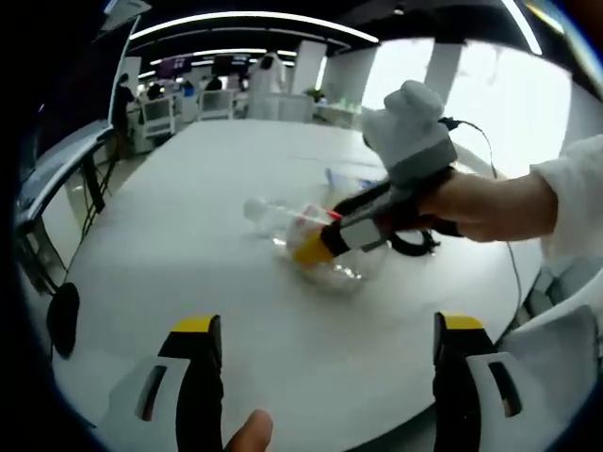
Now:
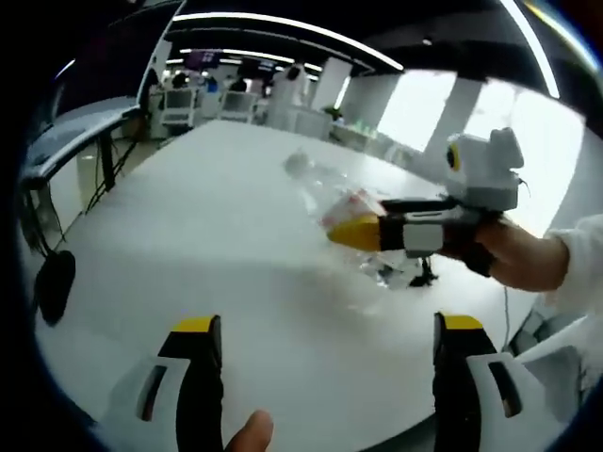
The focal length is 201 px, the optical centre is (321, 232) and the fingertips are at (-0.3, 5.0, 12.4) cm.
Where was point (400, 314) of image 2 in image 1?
[404, 289]
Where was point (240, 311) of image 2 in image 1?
[237, 311]
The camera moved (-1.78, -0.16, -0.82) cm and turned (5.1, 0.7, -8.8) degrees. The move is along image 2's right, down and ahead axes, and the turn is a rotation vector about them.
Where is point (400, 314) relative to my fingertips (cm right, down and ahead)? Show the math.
Match in image 1: (404, 289)
Lens distortion: too large to triangulate
Depth ~ 24.2 cm
Right of the camera ~ 10.9 cm
Down from the camera ~ 11.3 cm
From the fingertips = (right, down, depth) - fingertips = (10.9, 11.3, 24.2) - (-0.3, 5.0, 12.4) = (11.2, 6.3, 11.8) cm
Would closing now pinch that exact spot? no
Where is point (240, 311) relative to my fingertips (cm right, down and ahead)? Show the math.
Match in image 1: (237, 311)
Lens distortion: too large to triangulate
Depth ~ 17.8 cm
Right of the camera ~ -8.0 cm
Down from the camera ~ 7.9 cm
From the fingertips = (right, down, depth) - fingertips = (-8.0, 7.9, 17.8) - (-0.3, 5.0, 12.4) = (-7.7, 2.9, 5.4) cm
Would closing now pinch that exact spot? no
